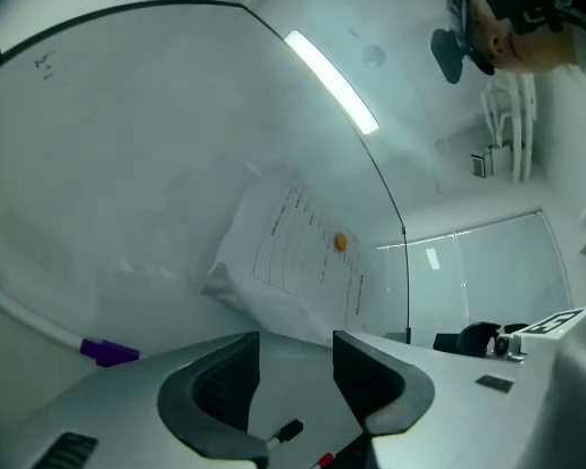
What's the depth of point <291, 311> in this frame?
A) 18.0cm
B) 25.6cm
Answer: A) 18.0cm
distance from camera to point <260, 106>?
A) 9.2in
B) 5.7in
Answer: A) 9.2in
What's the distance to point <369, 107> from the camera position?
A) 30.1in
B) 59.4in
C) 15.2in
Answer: B) 59.4in
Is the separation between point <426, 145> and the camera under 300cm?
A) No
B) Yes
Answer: B) Yes
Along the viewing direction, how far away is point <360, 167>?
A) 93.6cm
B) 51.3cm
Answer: B) 51.3cm
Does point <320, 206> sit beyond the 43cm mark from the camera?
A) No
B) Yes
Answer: A) No
